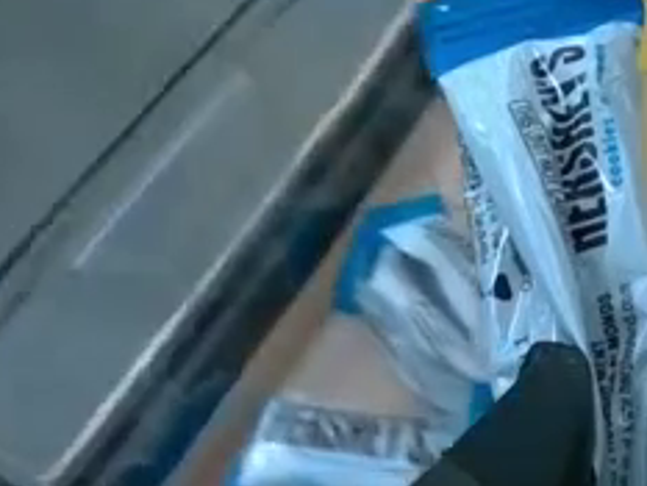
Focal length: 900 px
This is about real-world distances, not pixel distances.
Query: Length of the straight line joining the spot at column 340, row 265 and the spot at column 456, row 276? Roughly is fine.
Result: 6 centimeters
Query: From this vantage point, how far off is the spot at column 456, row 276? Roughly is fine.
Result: 29 centimeters
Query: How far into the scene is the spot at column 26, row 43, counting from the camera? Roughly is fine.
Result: 206 centimeters
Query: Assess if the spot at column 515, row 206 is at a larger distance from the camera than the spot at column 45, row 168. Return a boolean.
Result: false
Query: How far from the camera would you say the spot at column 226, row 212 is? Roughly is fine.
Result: 35 centimeters
